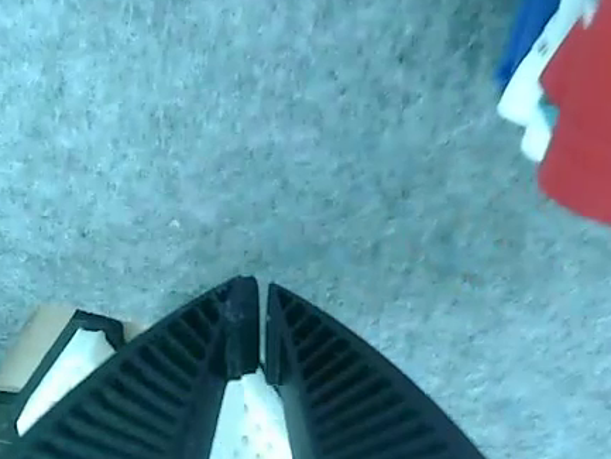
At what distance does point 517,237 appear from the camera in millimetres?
210

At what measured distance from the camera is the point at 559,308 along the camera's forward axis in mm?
224

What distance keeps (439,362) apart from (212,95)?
0.130 metres

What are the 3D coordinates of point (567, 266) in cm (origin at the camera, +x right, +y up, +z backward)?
(8.8, -1.2, -21.4)

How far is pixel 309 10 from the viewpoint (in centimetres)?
17.3

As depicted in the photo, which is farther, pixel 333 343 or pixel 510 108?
pixel 510 108

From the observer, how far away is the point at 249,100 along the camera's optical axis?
187 millimetres

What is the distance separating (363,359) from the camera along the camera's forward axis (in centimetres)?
10.8

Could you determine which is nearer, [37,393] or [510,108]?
[510,108]

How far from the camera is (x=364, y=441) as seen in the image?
9.1cm

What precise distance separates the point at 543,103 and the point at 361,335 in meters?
0.117

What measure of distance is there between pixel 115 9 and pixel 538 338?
0.179 metres

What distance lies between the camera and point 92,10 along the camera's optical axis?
6.93 inches

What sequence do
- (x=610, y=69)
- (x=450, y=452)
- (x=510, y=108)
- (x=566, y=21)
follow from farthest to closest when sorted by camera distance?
(x=510, y=108) → (x=566, y=21) → (x=610, y=69) → (x=450, y=452)

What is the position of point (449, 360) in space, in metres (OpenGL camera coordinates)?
(0.053, -0.049, -0.240)

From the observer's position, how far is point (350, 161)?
19.7cm

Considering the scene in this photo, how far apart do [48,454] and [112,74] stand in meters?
0.127

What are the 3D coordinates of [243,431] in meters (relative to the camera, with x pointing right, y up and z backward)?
(-0.024, -0.076, -0.247)

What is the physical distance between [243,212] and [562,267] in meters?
0.108

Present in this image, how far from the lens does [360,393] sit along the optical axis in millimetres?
100

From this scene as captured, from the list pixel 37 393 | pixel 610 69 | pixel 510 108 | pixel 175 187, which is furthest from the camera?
pixel 37 393

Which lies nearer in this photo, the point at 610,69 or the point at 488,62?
the point at 610,69

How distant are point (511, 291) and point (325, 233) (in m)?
0.068
